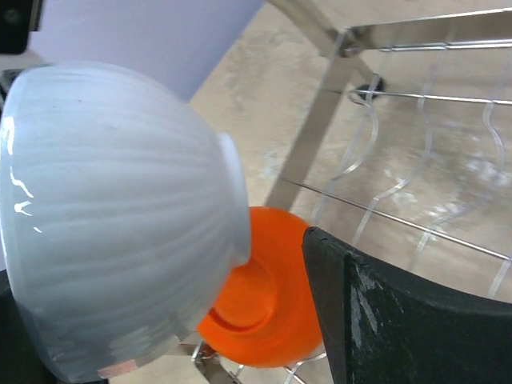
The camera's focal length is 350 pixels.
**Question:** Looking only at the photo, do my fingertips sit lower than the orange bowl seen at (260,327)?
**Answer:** No.

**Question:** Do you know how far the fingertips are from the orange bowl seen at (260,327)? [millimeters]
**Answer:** 83 mm.

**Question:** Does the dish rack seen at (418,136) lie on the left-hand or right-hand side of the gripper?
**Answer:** Right.

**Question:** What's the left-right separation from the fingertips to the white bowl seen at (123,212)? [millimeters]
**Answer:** Left 20 mm.

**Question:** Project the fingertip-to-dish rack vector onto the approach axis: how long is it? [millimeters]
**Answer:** 124 mm.

